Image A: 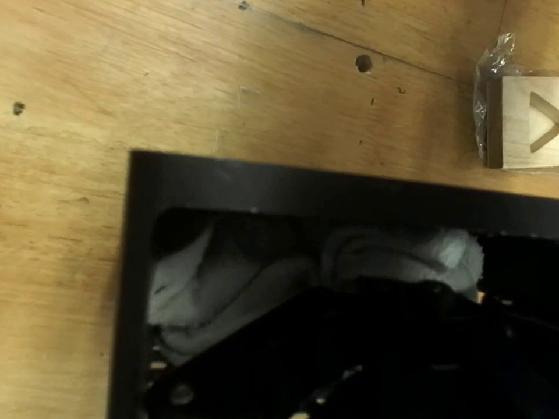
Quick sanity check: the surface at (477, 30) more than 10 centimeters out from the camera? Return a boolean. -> true
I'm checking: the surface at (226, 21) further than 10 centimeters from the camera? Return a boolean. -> true
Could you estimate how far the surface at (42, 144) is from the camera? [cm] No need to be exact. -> From the viewpoint of this photo, the surface at (42, 144) is 20 centimeters away.
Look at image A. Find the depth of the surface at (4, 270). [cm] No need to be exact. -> The surface at (4, 270) sits 20 centimeters from the camera.
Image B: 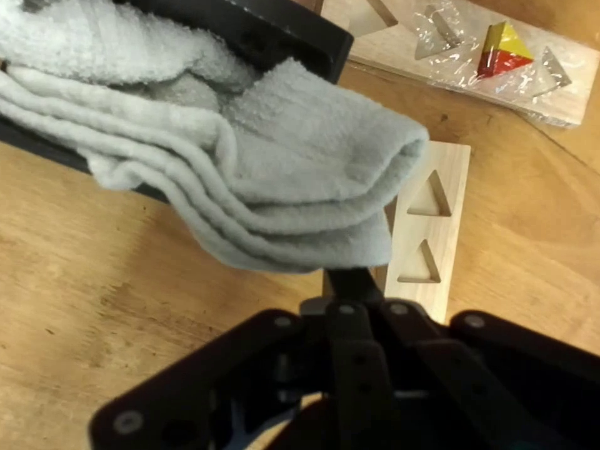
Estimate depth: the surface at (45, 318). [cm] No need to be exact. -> Relative to the camera, the surface at (45, 318) sits at a depth of 27 centimeters.
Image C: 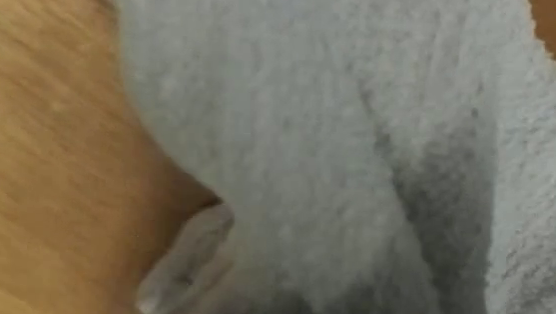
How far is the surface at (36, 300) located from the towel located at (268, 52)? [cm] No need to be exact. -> In the real scene, the surface at (36, 300) and the towel located at (268, 52) are separated by 10 centimeters, point to point.
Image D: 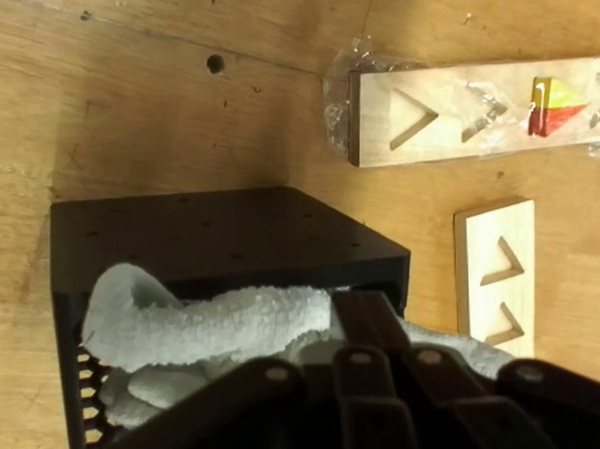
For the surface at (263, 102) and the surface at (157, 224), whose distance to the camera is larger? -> Comparing how far the surface at (263, 102) and the surface at (157, 224) are from the camera, the farther is the surface at (263, 102).
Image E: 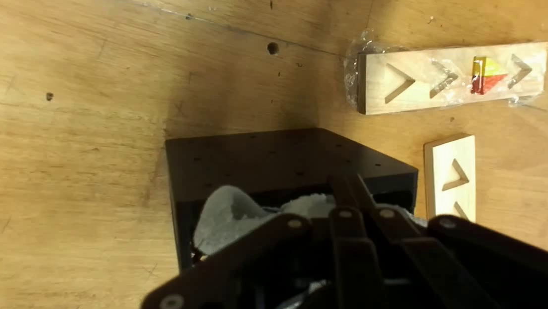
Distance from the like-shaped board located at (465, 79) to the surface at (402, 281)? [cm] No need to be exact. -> Going straight from the surface at (402, 281) to the like-shaped board located at (465, 79) covers 31 centimeters.
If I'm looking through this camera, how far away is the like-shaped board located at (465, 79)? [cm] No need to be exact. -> The like-shaped board located at (465, 79) has a depth from the camera of 34 centimeters.
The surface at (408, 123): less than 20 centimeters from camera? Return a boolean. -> false
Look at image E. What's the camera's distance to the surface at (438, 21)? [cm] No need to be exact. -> The range from the camera to the surface at (438, 21) is 34 centimeters.
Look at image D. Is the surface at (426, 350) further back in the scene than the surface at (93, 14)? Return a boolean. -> false
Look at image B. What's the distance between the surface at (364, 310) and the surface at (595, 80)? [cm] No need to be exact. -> Straight-line distance, the surface at (364, 310) to the surface at (595, 80): 35 centimeters.
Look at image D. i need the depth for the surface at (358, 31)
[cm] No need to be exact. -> The camera's distance to the surface at (358, 31) comes out to 35 centimeters.
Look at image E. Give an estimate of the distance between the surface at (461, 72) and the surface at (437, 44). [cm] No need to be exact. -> A straight line from the surface at (461, 72) to the surface at (437, 44) would be 4 centimeters long.
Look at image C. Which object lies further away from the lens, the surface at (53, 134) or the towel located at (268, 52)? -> Checking the surface at (53, 134) against the towel located at (268, 52), the farther from the camera turns out to be the surface at (53, 134).
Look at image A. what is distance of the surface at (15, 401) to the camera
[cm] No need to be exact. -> The surface at (15, 401) sits 20 centimeters from the camera.
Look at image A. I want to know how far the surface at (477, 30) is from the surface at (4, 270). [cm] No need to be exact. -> distance from the surface at (477, 30) to the surface at (4, 270) is roughly 28 centimeters
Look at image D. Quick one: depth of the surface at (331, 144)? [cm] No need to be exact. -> The camera is separated from the surface at (331, 144) by 36 centimeters.
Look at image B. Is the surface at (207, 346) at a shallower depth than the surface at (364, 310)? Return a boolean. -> true
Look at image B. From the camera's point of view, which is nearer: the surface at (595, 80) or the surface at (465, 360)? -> Of the surface at (595, 80) and the surface at (465, 360), the lower depth value goes to the surface at (465, 360).
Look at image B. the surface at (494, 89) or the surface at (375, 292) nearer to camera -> Of the surface at (494, 89) and the surface at (375, 292), the camera is closer to the surface at (375, 292).
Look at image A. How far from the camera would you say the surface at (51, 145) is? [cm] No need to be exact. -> In camera coordinates, the surface at (51, 145) has a depth of 20 centimeters.
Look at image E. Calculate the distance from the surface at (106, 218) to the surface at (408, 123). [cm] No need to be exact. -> The vector from the surface at (106, 218) to the surface at (408, 123) has a length of 28 centimeters.
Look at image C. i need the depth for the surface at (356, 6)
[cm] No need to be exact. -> Seen from the camera, the surface at (356, 6) lies at a depth of 16 centimeters.
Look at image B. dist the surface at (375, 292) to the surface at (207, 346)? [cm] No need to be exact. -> A straight line from the surface at (375, 292) to the surface at (207, 346) would be 6 centimeters long.
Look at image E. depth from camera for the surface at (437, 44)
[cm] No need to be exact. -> The surface at (437, 44) appears at a camera distance of 34 centimeters.
